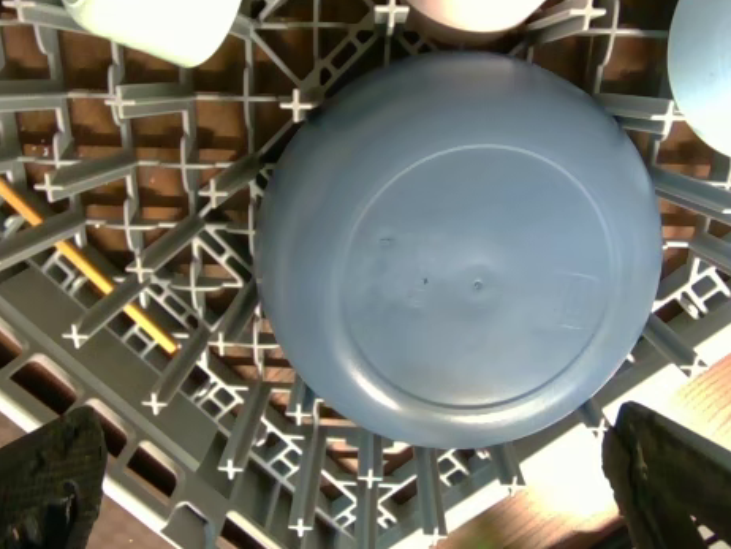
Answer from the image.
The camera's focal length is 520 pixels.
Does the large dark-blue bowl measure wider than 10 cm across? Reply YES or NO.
YES
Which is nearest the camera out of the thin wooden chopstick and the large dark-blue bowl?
the large dark-blue bowl
